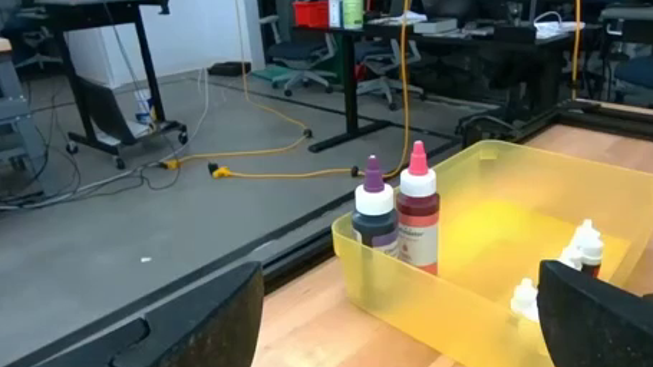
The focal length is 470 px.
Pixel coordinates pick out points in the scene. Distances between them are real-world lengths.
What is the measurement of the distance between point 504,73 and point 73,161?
9.151 feet

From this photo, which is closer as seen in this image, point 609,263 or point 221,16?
point 609,263

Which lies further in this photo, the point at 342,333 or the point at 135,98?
the point at 135,98

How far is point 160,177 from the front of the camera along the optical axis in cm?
290.6

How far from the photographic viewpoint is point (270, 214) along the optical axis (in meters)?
2.395

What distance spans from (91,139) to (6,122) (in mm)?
597

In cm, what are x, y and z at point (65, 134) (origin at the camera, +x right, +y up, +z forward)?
(-193.0, 36.2, 359.3)

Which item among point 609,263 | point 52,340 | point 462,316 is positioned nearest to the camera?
point 462,316

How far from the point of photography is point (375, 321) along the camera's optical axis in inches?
13.89

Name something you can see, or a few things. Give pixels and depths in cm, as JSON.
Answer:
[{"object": "purple bottle", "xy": [375, 207], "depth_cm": 33.3}, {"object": "dark red bottle", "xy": [416, 211], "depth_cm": 35.4}, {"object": "bin", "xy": [472, 329], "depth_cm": 28.5}]

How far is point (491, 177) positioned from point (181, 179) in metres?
2.564

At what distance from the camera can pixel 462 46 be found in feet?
7.441

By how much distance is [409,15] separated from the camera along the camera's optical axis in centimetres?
256.2

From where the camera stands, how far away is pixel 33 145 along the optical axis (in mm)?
2781

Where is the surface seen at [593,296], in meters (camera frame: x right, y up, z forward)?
(0.049, -0.021, 0.080)

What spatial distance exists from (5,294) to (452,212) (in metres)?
2.036

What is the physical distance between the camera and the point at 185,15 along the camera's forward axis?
447.2 centimetres

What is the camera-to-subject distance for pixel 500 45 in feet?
7.082
